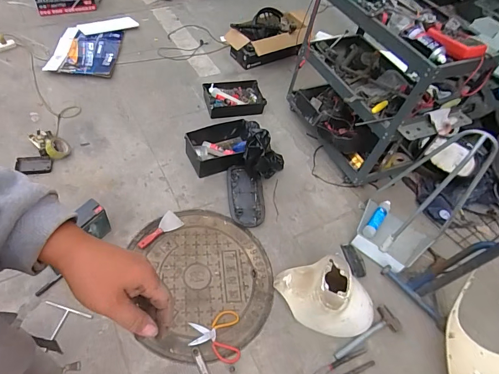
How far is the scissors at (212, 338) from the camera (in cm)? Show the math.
Edges: (227, 309), (226, 364)
Physical span across the line of sight: about 19.3 cm
Apparent span = sqrt((227 - 226)^2 + (364 - 309)^2) = 55 px
Focal length: about 340 px
Depth = focal length * physical span / apparent span = 340 * 19.3 / 55 = 119.3 cm
